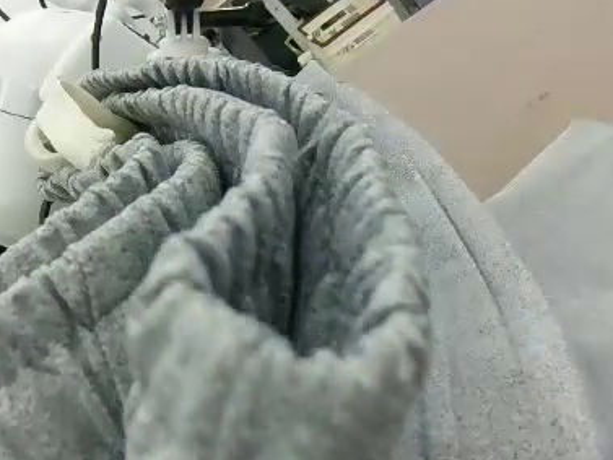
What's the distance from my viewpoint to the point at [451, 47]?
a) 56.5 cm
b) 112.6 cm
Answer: a) 56.5 cm
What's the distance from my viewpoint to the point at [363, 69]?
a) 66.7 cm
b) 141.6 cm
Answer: a) 66.7 cm
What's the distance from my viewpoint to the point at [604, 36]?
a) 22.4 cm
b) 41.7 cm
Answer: b) 41.7 cm
